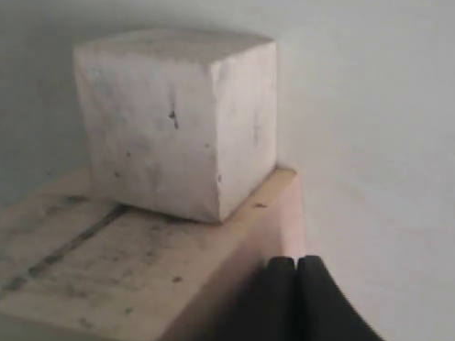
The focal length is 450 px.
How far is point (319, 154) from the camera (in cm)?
14.3
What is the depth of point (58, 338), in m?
0.083
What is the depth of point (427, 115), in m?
0.127
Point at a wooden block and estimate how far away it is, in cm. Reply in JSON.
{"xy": [178, 104], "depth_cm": 10.1}
